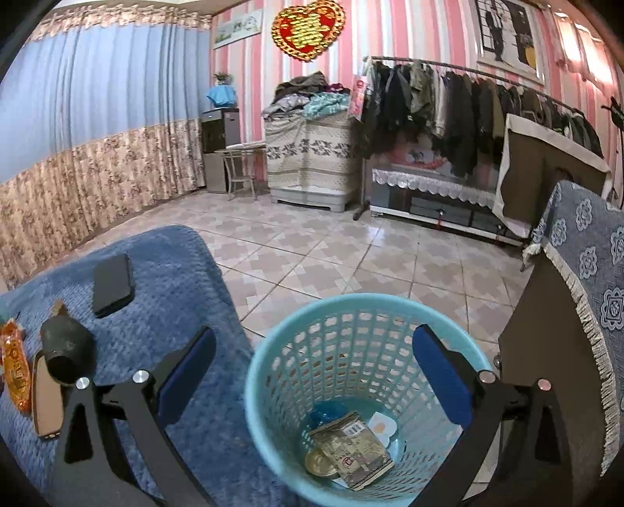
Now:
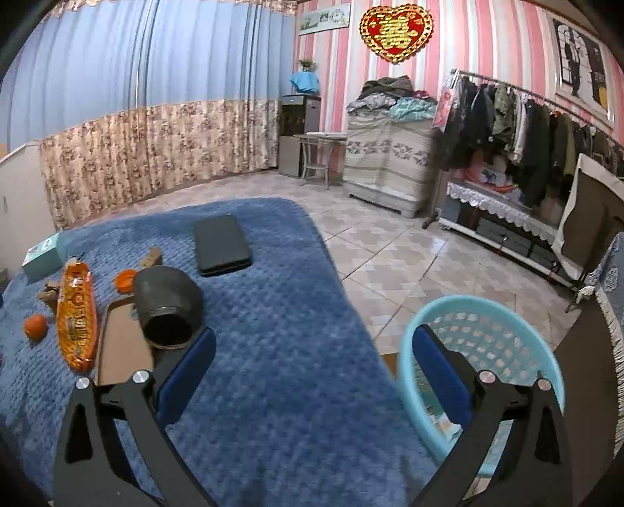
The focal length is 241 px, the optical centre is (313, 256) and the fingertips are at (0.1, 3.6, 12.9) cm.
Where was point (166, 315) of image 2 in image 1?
[55, 358]
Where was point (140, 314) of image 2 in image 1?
[44, 359]
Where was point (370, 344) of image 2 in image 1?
[227, 366]
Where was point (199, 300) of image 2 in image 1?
[85, 341]
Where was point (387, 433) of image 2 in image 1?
[232, 459]
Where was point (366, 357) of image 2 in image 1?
[217, 381]
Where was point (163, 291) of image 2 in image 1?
[56, 338]
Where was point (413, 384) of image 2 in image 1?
[254, 410]
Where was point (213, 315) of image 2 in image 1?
[102, 352]
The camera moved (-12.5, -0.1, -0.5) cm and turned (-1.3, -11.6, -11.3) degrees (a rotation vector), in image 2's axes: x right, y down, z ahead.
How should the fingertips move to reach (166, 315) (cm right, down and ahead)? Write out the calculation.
Same point in image 1: (55, 358)
Lens distortion: too large to triangulate
Estimated depth ≈ 17.9 cm
Right of the camera ≈ -12.9 cm
Down from the camera ≈ 5.3 cm
Offset = (right, down, depth) - fingertips = (-12.9, 5.3, 17.9) - (0.1, 3.6, 12.9) = (-13.0, 1.7, 5.0) cm
Is that point where the fingertips would close? no
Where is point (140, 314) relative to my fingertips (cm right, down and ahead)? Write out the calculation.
Same point in image 1: (44, 359)
Lens distortion: too large to triangulate
Estimated depth ≈ 17.8 cm
Right of the camera ≈ -16.2 cm
Down from the camera ≈ 5.5 cm
Offset = (right, down, depth) - fingertips = (-16.2, 5.5, 17.8) - (0.1, 3.6, 12.9) = (-16.3, 1.9, 4.9) cm
Is that point where the fingertips would close? no
